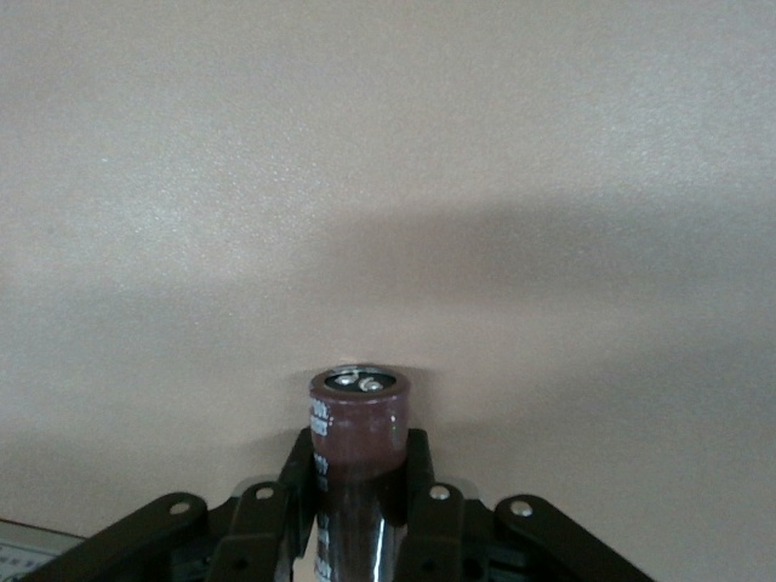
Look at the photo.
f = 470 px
The Euclidean distance from the gripper fingertips to the capacitor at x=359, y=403 is 2 inches.
